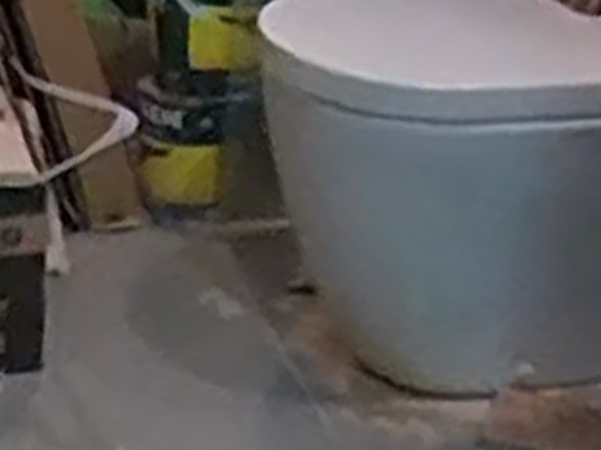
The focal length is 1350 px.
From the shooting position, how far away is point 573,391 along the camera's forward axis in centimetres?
167.7

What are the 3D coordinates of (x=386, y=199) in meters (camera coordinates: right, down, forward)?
(0.101, -0.031, 1.581)

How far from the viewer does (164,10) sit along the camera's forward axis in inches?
75.87

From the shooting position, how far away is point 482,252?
1.589 m

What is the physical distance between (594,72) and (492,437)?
47.3cm

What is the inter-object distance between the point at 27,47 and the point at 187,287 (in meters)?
0.400

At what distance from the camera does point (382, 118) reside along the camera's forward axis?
1497 mm

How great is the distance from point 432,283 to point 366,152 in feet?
0.663

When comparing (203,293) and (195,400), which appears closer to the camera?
(195,400)

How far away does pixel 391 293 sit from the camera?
1.672m

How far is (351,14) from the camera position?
183.1cm

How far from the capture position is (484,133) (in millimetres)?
1461

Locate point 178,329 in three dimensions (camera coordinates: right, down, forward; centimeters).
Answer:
(-14.7, 12.7, 166.1)

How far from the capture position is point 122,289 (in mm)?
1704

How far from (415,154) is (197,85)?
0.551 m

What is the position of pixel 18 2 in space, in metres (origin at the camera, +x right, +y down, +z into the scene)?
(-0.374, -0.297, 1.833)

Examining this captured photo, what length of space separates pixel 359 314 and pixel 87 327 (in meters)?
0.332

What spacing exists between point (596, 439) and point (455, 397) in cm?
17.5

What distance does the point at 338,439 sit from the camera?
1.552 metres
